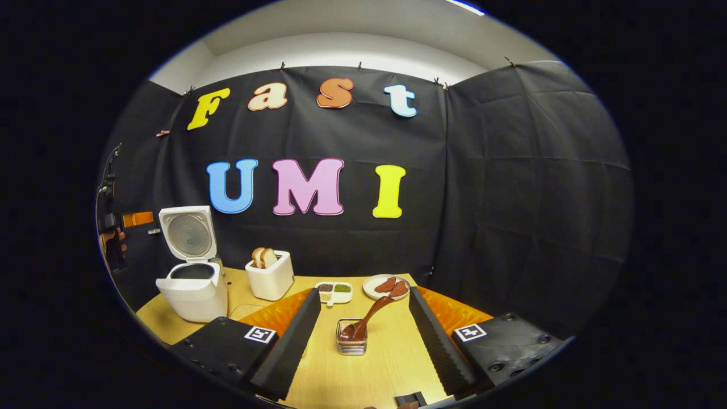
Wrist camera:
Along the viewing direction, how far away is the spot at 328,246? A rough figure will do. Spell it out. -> Eighty-nine centimetres
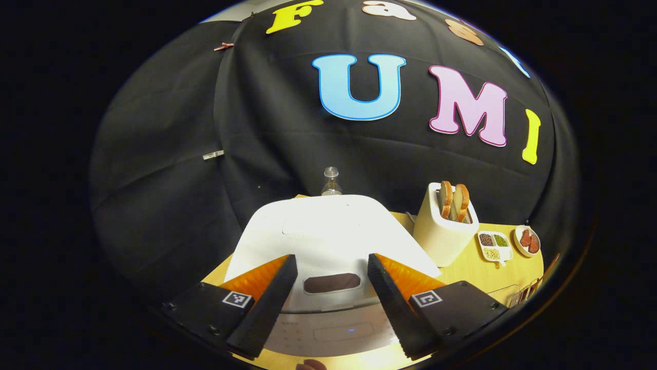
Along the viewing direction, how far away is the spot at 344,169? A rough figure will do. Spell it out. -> Sixty centimetres
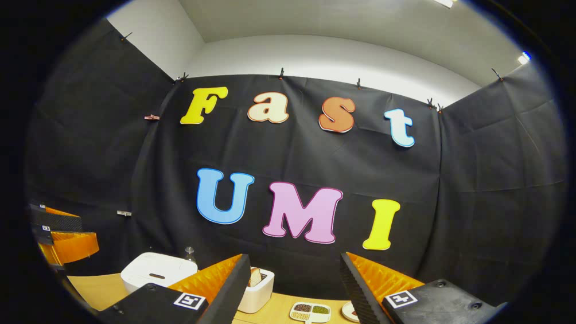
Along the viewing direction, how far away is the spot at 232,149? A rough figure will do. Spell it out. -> Ninety-eight centimetres
